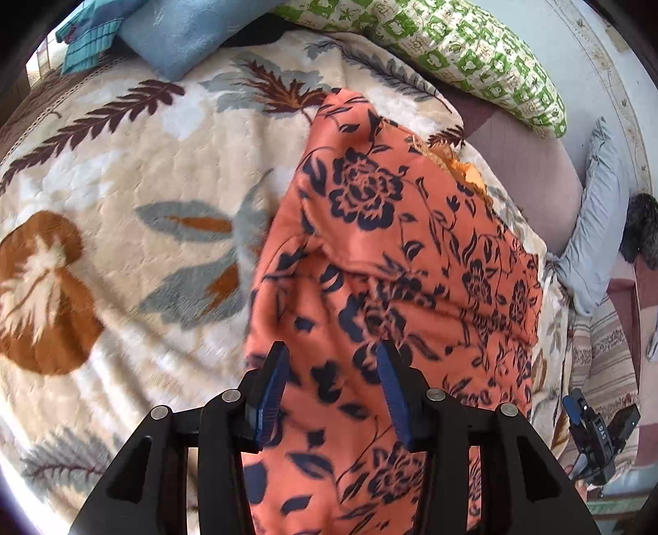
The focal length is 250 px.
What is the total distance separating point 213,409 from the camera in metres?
0.066

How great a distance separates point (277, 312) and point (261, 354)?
0.025m

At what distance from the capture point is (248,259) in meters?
0.157

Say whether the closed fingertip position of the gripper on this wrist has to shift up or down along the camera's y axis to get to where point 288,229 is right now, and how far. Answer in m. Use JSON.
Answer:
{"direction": "up", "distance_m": 0.067}

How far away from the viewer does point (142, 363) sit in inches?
4.47

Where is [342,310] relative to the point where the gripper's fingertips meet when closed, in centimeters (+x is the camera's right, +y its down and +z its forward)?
(0.8, -1.5, 3.6)

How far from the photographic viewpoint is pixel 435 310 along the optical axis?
219mm

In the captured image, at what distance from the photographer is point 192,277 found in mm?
142

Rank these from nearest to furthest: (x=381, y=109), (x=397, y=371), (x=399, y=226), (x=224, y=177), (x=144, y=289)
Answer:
1. (x=397, y=371)
2. (x=144, y=289)
3. (x=224, y=177)
4. (x=399, y=226)
5. (x=381, y=109)

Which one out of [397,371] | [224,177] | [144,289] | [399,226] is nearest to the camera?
[397,371]

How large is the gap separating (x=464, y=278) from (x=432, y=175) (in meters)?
0.113

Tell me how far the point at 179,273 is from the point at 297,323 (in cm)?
7.9

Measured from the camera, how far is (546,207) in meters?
0.471

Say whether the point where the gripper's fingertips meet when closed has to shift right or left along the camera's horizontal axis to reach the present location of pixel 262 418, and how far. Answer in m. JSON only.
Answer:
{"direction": "left", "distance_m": 0.020}

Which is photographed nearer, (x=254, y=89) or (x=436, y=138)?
(x=254, y=89)

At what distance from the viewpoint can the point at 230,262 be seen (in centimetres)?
15.4

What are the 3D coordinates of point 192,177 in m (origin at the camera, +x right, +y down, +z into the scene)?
(-0.100, -0.074, 0.159)

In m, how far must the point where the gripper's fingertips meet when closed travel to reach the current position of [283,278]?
0.047

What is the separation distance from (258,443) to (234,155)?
0.641 feet

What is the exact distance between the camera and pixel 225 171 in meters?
0.174

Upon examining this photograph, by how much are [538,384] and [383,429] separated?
1.557 feet

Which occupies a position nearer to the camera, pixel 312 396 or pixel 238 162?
pixel 312 396

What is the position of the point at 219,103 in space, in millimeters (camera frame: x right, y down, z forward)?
(-101, -161, 181)

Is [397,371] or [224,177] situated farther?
[224,177]

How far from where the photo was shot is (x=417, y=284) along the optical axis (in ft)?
0.685

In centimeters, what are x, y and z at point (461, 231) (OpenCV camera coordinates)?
(14.0, -5.1, 24.7)

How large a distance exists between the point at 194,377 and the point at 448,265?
0.230m
